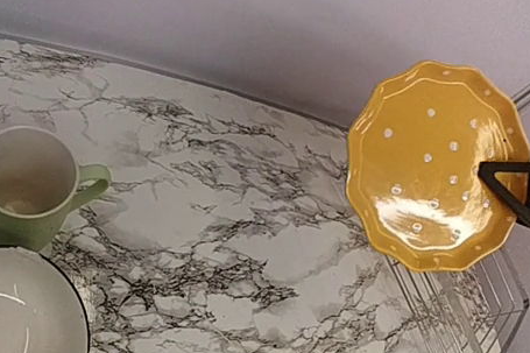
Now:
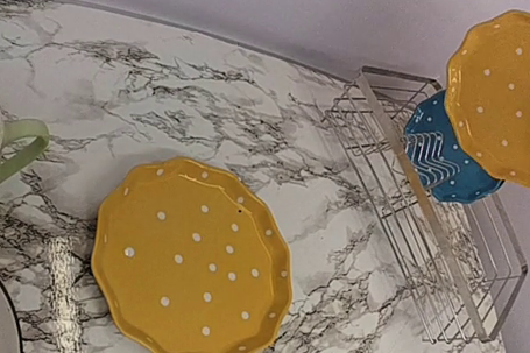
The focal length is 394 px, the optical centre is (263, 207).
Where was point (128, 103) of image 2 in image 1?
[168, 153]
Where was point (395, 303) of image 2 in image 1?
[400, 333]
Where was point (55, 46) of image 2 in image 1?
[104, 100]
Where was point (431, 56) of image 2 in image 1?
hidden
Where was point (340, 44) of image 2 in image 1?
[352, 100]
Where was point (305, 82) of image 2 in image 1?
[321, 135]
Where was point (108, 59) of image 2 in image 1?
[150, 114]
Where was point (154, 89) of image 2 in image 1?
[189, 141]
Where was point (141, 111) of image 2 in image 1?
[179, 160]
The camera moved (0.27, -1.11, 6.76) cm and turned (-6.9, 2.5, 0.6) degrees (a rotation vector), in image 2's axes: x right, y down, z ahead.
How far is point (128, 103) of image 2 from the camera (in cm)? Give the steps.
Same point in image 1: (168, 153)
Lens distortion: too large to triangulate
Estimated depth: about 38.4 cm
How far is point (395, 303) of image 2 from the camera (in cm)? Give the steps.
Same point in image 1: (400, 333)
Lens distortion: too large to triangulate
Estimated depth: about 51.0 cm
